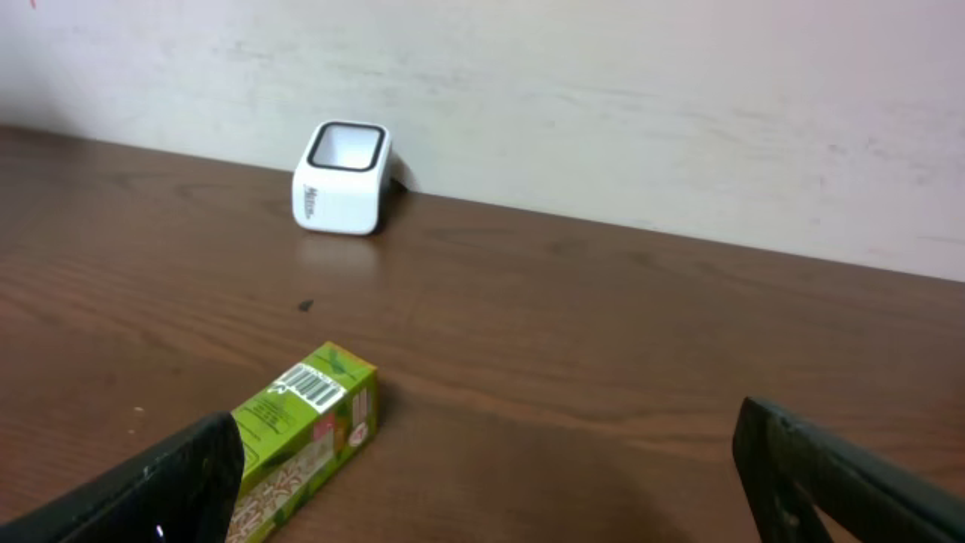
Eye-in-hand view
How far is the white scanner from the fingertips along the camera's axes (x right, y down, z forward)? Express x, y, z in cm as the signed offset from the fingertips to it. (-13.3, -12.1, 37.8)
